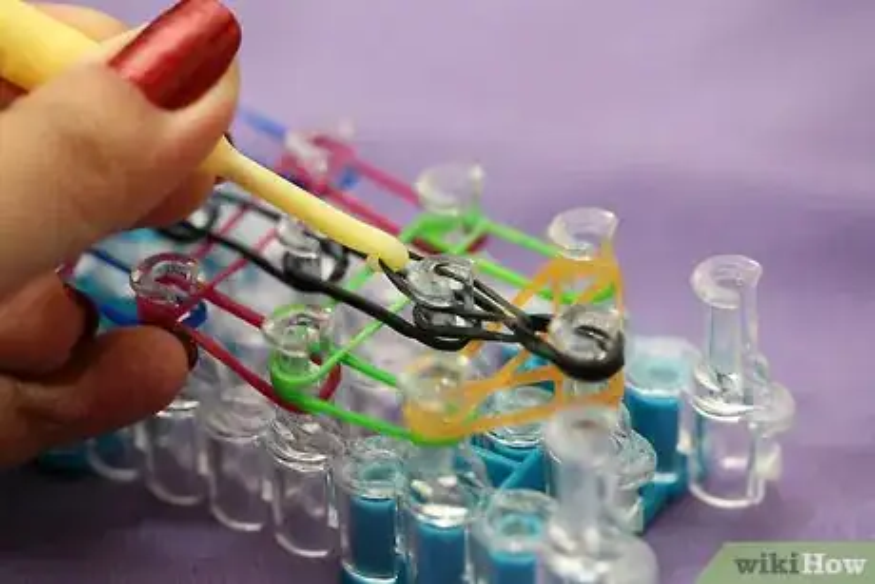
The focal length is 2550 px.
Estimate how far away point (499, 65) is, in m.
0.338
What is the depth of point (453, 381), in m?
0.236
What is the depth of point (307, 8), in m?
0.349
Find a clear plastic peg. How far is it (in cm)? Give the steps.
Position in the image: (733, 390)
Edges: (729, 255), (737, 506)
Size in the image = sqrt((737 - 729)**2 + (506 - 255)**2) = 251 px
Real size ~ 2.6 cm
Depth = focal length * real size / size in the image = 2550 * 2.6 / 251 = 26.4 cm
